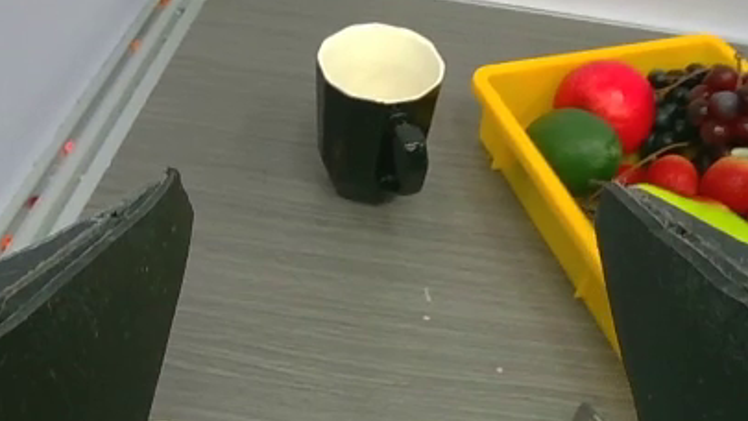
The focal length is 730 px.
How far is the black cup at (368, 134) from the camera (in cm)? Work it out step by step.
True span ≈ 12.5 cm
Opposite edges: (357, 200), (387, 26)
Span in the image = √((387 − 357)² + (200 − 26)²) = 177 px
Distance from the camera = focal length × true span / span in the image = 730 × 12.5 / 177 = 51.6 cm
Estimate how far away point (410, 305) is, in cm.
46.5
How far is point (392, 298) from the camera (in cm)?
46.8
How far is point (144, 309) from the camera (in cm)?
12.0
